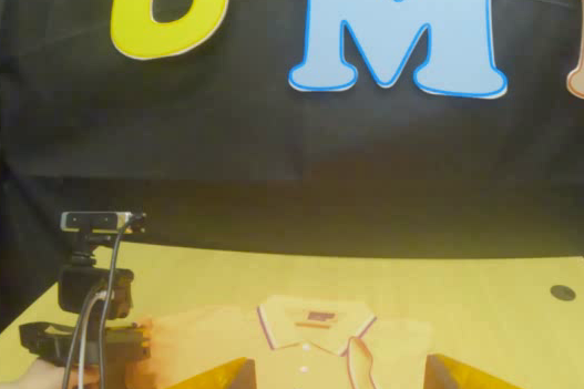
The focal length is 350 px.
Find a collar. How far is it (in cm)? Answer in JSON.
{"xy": [310, 320], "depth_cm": 49.0}
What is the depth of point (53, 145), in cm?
59.1
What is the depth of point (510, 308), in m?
0.519
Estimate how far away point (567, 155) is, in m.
0.554
